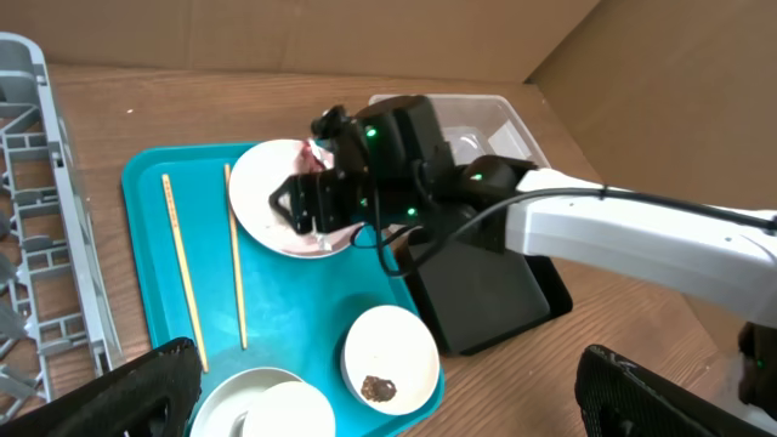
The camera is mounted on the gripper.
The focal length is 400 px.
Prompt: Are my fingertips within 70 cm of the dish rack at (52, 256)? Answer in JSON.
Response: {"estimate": true}

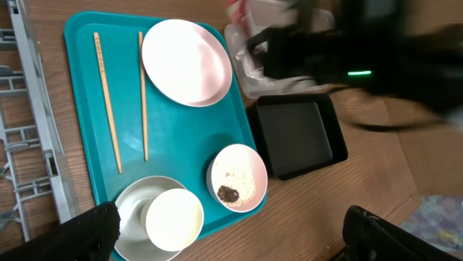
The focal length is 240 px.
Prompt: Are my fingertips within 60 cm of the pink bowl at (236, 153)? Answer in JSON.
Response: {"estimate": true}

